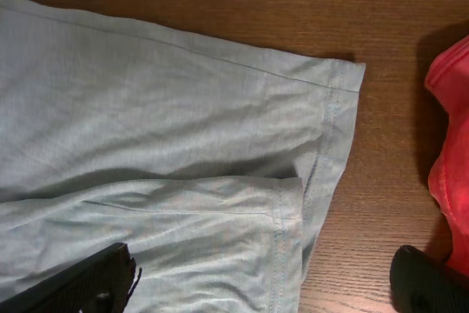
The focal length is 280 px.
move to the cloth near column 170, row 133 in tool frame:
left by 6.7 centimeters, up by 0.0 centimeters and forward by 12.2 centimeters
